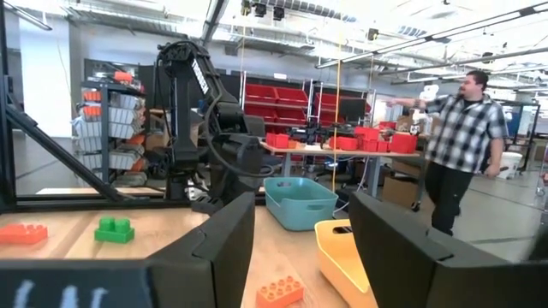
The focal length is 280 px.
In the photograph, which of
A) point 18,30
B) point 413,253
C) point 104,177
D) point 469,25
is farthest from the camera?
point 18,30

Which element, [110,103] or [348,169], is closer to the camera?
[110,103]

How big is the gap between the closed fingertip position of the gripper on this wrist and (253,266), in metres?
0.405

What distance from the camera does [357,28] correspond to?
4.448 metres

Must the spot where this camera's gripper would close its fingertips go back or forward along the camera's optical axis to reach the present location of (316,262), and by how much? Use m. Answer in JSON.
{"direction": "forward", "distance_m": 0.393}

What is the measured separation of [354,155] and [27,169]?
3.608 meters

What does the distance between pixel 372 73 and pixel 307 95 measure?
5.240ft

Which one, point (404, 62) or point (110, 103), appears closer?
point (110, 103)

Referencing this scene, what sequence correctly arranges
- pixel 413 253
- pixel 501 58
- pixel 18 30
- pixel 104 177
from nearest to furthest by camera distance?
pixel 413 253 → pixel 104 177 → pixel 18 30 → pixel 501 58

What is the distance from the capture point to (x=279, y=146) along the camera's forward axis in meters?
2.540

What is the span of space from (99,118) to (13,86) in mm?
2033

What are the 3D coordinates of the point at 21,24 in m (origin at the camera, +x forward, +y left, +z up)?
(4.173, 3.856, 1.983)

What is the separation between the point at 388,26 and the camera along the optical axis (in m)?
4.290

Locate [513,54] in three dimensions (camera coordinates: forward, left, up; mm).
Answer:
(4400, -3817, 1616)

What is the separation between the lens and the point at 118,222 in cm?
51.6

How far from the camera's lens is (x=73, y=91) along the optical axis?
4443 mm

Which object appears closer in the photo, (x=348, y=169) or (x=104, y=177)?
(x=104, y=177)

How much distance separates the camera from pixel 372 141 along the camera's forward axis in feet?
9.206

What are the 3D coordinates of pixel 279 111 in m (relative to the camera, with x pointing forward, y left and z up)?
(4.049, -0.057, 0.631)

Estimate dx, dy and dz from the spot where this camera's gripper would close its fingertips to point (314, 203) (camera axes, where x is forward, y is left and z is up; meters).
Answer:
(0.494, -0.074, -0.087)

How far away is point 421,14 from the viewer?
390.5cm

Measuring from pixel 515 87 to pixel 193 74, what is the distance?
6.206m

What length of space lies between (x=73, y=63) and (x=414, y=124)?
5198mm

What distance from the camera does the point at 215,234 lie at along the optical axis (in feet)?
0.227

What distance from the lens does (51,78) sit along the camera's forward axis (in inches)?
168.82

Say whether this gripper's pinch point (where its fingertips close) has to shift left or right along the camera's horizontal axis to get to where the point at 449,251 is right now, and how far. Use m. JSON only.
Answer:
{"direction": "right", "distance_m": 0.028}

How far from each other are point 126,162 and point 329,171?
8.993 ft
